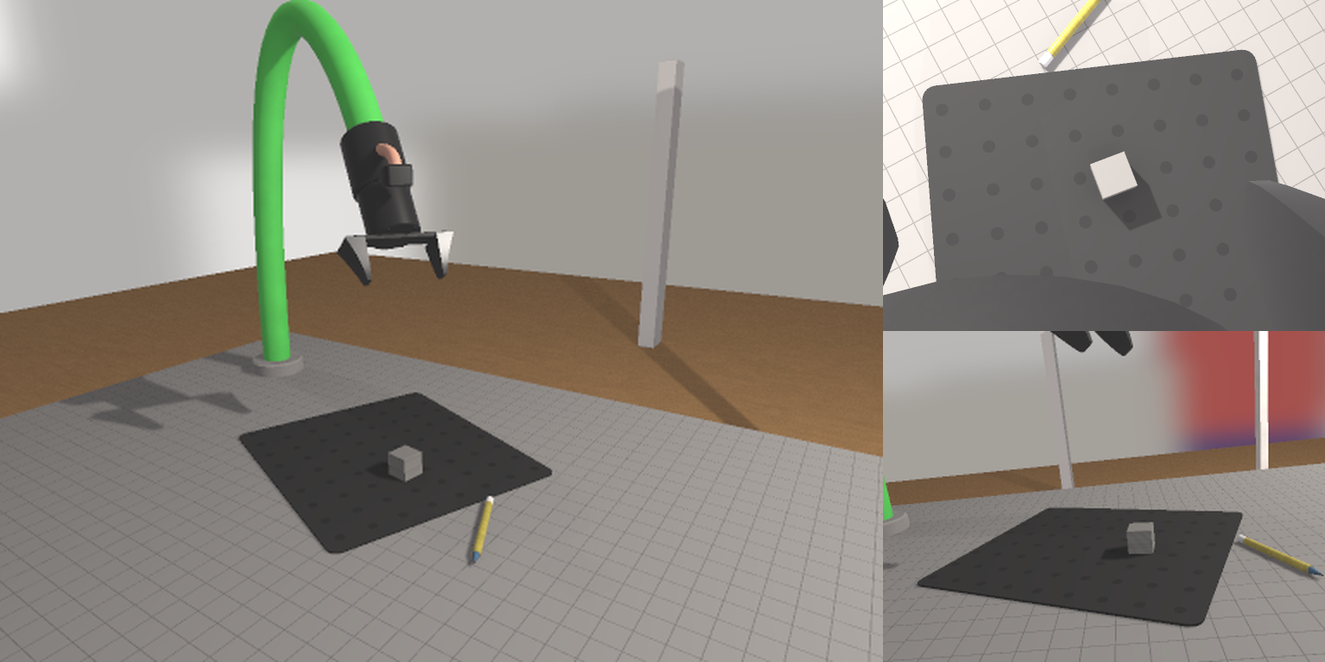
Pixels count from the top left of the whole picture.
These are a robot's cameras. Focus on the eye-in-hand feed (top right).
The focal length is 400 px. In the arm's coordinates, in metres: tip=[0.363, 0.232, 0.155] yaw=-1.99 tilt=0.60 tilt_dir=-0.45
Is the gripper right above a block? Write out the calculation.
Block: pixel (1113, 175)
Spot straight below the gripper: (1088, 213)
Gap right in the image ≈ 0.021 m
Gap up in the image ≈ 0.028 m
Image right, in the arm's axes = (cos(yaw), sin(yaw)) = (cos(-1.99), sin(-1.99)) = (-0.407, -0.913)
Image up, in the arm's axes = (-sin(yaw), cos(yaw)) = (0.913, -0.407)
Move = gap right × image right + gap up × image up = 0.021 × (-0.407, -0.913) + 0.028 × (0.913, -0.407) = (0.017, -0.031) m
New position = tip + move = (0.363, 0.232) + (0.017, -0.031) = (0.380, 0.201) m
Length of the move = √(0.017² + (-0.031)²) = 0.035 m
Lined up (within 0.02 m)? 0.035 ≥ 0.02, so no
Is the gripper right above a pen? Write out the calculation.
Pen: pixel (1068, 32)
Spot straight below the gripper: (1088, 213)
Gap right in the image ≈ -0.013 m
Gap up in the image ≈ 0.156 m
Image right, in the arm's axes = (cos(yaw), sin(yaw)) = (cos(-1.99), sin(-1.99)) = (-0.407, -0.913)
Image up, in the arm's axes = (-sin(yaw), cos(yaw)) = (0.913, -0.407)
Move = gap right × image right + gap up × image up = -0.013 × (-0.407, -0.913) + 0.156 × (0.913, -0.407) = (0.148, -0.052) m
New position = tip + move = (0.363, 0.232) + (0.148, -0.052) = (0.511, 0.180) m
Length of the move = √(0.148² + (-0.052)²) = 0.157 m
Lined up (within 0.02 m)? 0.157 ≥ 0.02, so no
